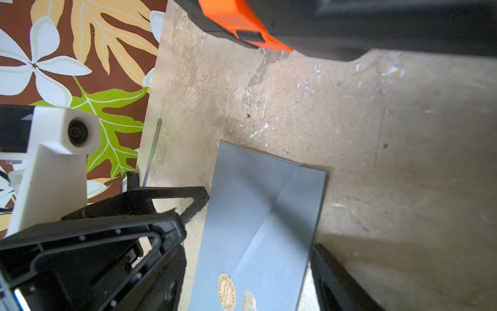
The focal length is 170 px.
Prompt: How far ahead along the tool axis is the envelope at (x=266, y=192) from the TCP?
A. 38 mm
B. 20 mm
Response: A

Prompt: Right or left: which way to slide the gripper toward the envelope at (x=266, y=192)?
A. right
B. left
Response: A

